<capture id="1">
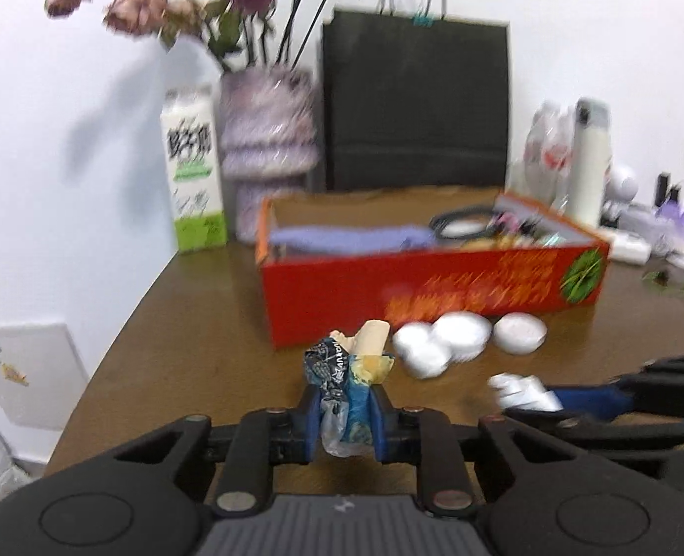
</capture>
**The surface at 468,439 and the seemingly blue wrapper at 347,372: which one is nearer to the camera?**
The surface at 468,439 is closer to the camera.

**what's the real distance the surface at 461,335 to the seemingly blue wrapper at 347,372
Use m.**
Best guess: 0.132 meters.

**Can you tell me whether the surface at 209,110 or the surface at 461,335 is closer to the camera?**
The surface at 461,335 is the nearer one.

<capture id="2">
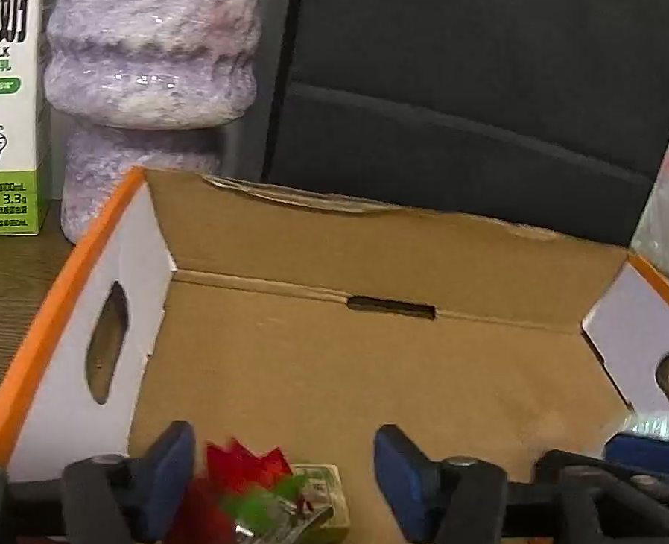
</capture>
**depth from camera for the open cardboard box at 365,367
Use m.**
It's about 0.298 meters away.

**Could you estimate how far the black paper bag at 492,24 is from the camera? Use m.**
0.293 meters from the camera.

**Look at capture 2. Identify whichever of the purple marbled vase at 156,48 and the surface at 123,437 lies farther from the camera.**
The farther one is the purple marbled vase at 156,48.

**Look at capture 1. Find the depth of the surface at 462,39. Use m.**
0.414 meters from the camera.

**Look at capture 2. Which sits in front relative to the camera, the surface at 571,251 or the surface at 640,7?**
The surface at 640,7 is nearer.

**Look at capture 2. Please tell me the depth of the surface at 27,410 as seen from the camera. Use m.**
Estimated at 0.134 meters.

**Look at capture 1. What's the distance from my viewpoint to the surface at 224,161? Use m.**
It's 0.460 meters away.

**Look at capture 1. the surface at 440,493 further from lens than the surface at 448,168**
No.

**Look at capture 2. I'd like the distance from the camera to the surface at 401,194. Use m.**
Depth: 0.330 meters.

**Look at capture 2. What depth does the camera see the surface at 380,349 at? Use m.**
0.313 meters, roughly.

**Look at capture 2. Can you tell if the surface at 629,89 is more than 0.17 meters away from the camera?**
Yes.

